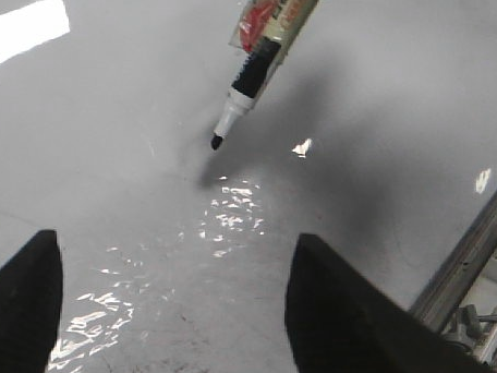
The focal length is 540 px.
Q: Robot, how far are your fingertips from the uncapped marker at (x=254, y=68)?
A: about 14.2 centimetres
